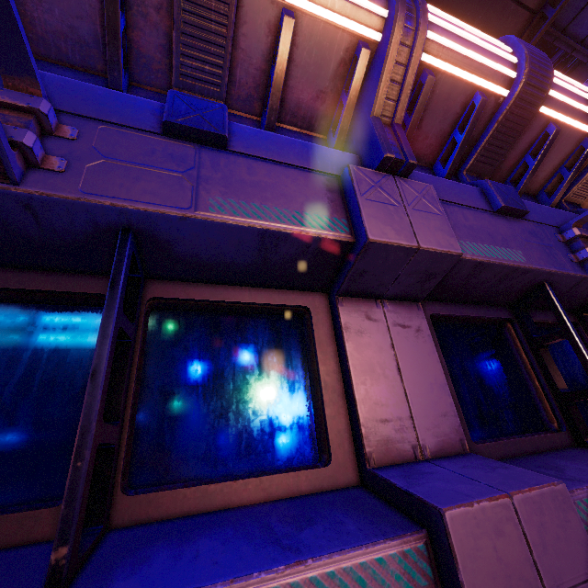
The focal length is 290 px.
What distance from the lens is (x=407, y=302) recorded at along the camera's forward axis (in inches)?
103

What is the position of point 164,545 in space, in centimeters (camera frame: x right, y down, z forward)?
(-56, 109, 128)

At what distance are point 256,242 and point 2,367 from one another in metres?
1.65

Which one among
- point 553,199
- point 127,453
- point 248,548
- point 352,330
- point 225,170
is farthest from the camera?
point 553,199

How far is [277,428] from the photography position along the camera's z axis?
2033mm

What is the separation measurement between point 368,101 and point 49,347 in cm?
305

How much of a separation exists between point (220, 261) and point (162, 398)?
969mm

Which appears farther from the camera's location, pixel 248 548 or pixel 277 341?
pixel 277 341

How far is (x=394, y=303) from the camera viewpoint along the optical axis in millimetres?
2553

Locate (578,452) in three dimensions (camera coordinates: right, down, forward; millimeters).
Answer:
(2397, 1336, 2479)

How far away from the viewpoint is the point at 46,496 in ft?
4.94

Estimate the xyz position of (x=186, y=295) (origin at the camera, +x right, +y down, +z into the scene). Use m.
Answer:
(-0.76, 0.01, 2.07)

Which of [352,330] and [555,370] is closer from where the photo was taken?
[352,330]

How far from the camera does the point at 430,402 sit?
7.22 ft

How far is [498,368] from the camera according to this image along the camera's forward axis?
3029 mm

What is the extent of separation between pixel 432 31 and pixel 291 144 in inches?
64.4

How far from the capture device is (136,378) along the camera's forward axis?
1799mm

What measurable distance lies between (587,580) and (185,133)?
3268mm

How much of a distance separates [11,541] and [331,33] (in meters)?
3.70

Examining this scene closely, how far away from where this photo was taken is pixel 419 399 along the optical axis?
2.18 m

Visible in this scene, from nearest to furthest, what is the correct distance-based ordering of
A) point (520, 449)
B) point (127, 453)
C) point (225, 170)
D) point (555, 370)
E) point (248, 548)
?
point (248, 548)
point (127, 453)
point (225, 170)
point (520, 449)
point (555, 370)

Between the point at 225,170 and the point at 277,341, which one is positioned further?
the point at 277,341

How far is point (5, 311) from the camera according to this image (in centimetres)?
182
